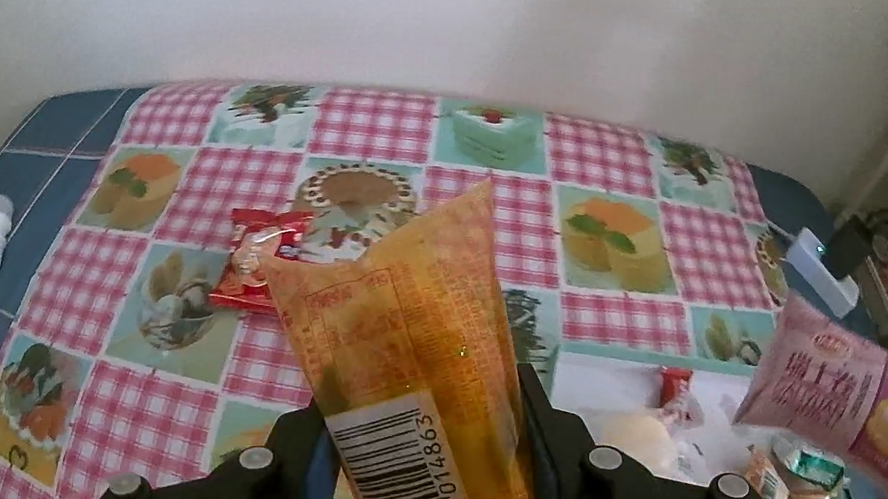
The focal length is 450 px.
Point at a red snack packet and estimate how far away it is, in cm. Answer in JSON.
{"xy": [259, 229], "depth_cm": 32.4}
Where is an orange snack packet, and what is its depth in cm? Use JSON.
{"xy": [400, 340], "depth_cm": 9.5}
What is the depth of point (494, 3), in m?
0.41
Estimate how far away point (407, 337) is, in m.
0.10
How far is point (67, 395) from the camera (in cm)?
26.4
